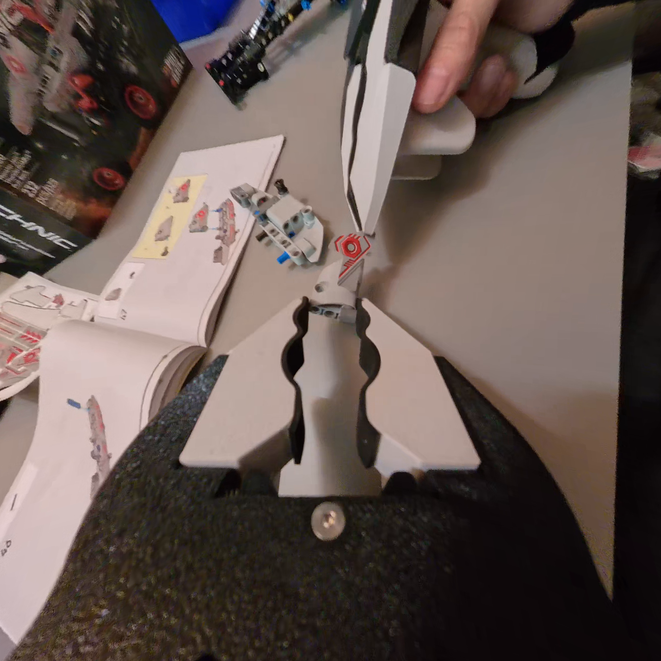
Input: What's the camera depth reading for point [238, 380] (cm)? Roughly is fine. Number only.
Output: 9
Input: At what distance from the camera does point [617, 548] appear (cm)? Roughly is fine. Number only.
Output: 11
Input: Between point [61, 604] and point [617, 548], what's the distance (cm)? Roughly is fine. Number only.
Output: 17
